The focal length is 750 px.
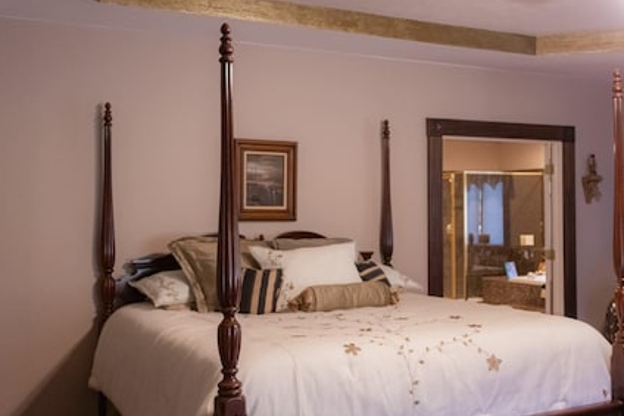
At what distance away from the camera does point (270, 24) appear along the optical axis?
13.2 feet

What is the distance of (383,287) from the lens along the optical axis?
3921 millimetres

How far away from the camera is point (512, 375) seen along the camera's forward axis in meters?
2.88

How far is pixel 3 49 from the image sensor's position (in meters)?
3.91

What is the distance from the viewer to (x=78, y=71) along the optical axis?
408 cm

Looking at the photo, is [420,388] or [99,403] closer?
[420,388]

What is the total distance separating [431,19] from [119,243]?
2160mm

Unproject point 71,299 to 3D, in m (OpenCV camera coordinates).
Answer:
(-1.26, 0.48, 4.05)

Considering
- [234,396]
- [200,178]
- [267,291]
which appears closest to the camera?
[234,396]

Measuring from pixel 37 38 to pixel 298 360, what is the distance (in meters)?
2.42

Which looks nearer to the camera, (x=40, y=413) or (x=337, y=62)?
(x=40, y=413)

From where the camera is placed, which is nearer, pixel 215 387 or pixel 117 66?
pixel 215 387

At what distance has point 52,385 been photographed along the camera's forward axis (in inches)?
158

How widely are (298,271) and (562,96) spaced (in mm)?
2818

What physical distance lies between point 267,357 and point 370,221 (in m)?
2.40

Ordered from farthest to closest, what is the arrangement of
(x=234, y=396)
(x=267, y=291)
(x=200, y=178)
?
(x=200, y=178) > (x=267, y=291) > (x=234, y=396)

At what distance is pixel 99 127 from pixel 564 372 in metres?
2.67

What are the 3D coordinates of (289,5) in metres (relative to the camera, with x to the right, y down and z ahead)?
(-0.12, -1.08, 4.03)

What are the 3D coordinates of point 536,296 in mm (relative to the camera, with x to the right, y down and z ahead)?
(2025, 798, 6697)

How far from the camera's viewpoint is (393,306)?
385 centimetres

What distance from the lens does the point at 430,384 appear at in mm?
2704

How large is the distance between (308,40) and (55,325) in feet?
6.89

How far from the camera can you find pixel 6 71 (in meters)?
3.92
